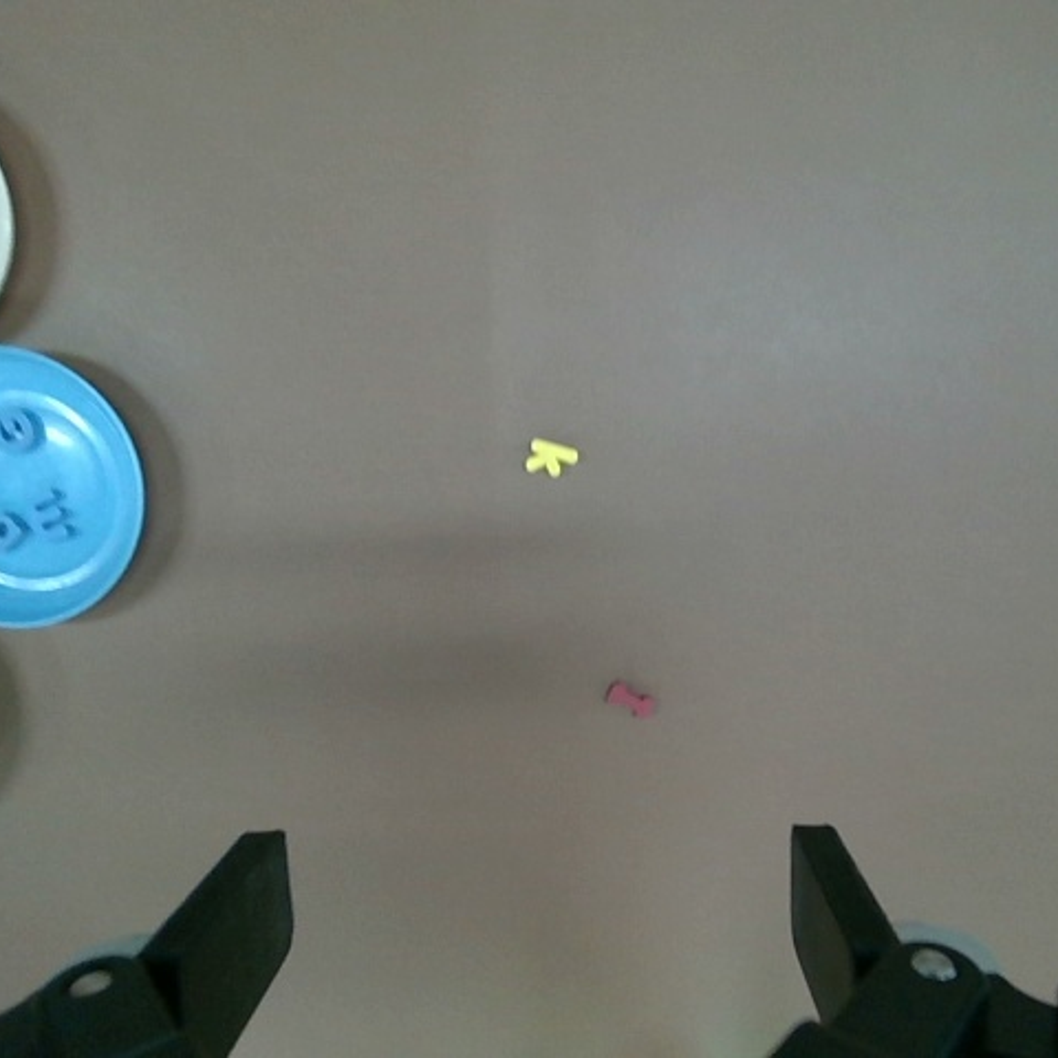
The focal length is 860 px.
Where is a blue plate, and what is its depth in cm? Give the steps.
Position in the image: (14, 486)
Endpoints: (14, 347), (14, 627)
Span in pixels = 627 − 347 = 280 px
Physical span ≈ 19.9 cm
Distance = focal length × physical span / span in pixels = 860 × 19.9 / 280 = 61.1 cm
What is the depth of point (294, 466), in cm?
61.0
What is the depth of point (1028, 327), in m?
0.576
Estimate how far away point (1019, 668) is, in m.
0.612
